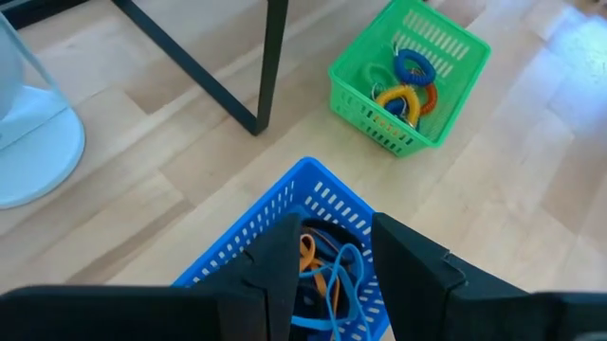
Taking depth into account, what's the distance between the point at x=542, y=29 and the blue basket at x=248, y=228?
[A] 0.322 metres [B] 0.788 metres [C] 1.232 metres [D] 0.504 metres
D
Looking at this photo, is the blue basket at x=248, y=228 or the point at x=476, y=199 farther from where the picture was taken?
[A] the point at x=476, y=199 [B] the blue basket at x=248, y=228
A
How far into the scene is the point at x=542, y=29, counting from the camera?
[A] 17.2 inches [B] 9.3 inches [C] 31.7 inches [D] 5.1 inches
A
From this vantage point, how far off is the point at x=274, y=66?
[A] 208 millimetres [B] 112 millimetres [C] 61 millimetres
A
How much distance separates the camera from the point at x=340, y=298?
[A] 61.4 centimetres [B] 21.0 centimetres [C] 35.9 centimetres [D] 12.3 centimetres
B
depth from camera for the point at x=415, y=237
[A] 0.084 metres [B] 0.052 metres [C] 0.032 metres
A
